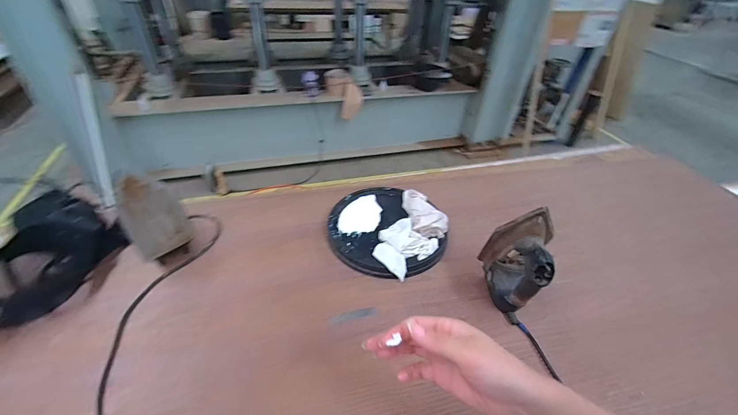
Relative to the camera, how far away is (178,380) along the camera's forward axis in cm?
59.1

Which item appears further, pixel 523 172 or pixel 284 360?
pixel 523 172

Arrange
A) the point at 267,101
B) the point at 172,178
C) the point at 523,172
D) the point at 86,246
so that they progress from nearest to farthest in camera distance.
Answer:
1. the point at 86,246
2. the point at 523,172
3. the point at 172,178
4. the point at 267,101

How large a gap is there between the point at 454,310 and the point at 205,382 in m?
0.52

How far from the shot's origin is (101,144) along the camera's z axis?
1.94 metres

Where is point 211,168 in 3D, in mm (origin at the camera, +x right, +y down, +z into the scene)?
(-1062, -264, 2186)

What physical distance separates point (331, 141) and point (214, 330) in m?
2.06

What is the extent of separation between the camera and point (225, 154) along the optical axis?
2476mm

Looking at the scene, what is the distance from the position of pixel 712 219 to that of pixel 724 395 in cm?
71.5

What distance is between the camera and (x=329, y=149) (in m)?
2.61

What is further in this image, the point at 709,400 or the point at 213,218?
the point at 213,218

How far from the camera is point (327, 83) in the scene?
7.741ft

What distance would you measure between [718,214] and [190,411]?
4.981ft

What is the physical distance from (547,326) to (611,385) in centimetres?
14.2

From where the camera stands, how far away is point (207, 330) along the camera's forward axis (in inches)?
26.30

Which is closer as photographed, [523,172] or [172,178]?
[523,172]

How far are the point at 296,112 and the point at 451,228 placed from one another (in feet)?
6.06

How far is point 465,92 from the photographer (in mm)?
2639

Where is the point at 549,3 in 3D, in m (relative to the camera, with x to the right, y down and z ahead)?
(1.199, -1.355, 2.159)

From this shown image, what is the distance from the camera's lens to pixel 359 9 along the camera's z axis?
85.97 inches

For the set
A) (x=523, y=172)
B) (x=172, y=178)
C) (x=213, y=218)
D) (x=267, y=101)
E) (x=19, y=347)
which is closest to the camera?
(x=19, y=347)

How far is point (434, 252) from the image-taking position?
80.7 centimetres

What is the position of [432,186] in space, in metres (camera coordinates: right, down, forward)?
(0.200, -0.068, 1.031)
